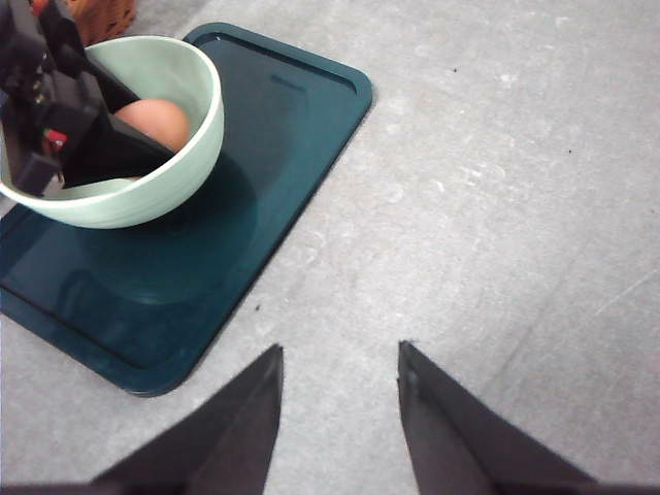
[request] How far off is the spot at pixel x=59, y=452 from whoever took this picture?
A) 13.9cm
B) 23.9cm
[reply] B) 23.9cm
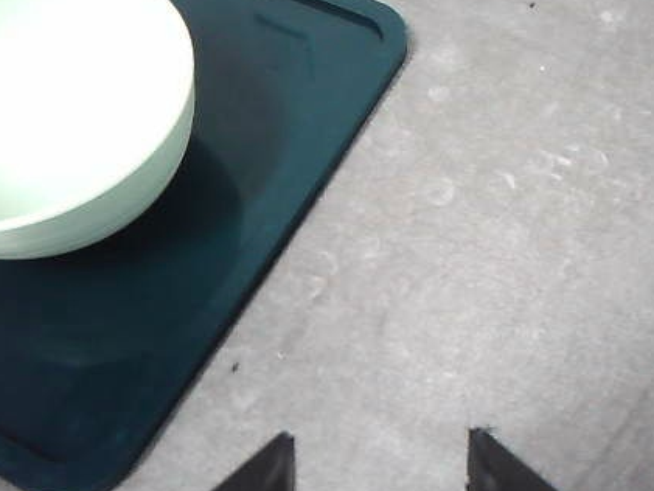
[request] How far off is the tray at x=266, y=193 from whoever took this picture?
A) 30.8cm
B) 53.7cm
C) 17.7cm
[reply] A) 30.8cm
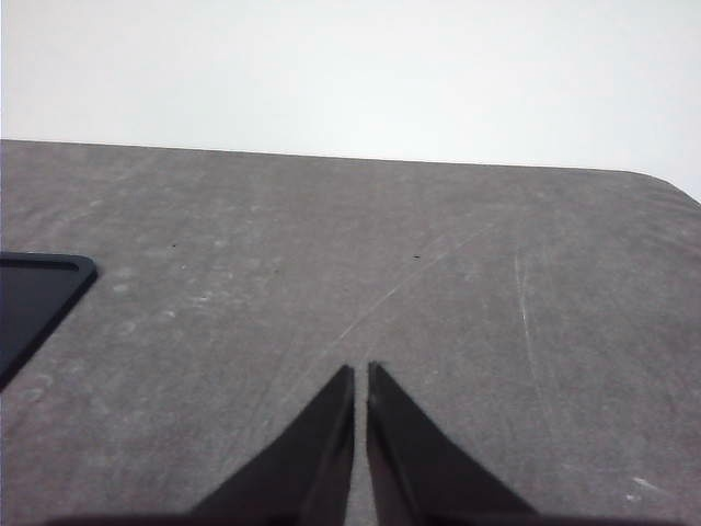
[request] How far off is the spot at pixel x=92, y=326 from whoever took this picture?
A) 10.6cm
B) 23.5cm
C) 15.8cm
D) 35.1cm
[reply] D) 35.1cm
